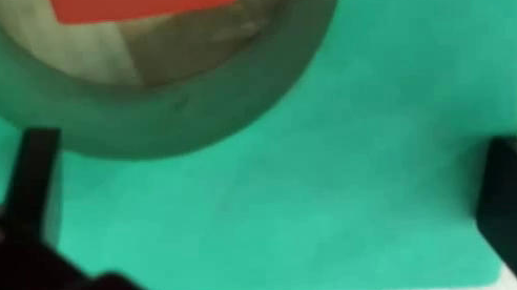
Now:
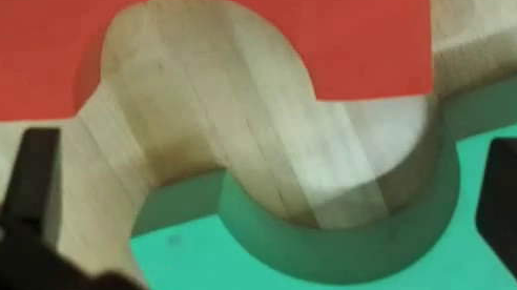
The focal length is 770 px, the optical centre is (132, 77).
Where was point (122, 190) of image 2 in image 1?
out of view
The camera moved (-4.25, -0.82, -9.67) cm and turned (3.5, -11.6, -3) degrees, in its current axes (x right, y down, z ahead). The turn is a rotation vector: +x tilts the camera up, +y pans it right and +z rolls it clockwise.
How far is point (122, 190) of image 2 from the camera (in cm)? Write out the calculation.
In image 1: out of view, so can't triangulate
Depth by eye: about 31.5 cm
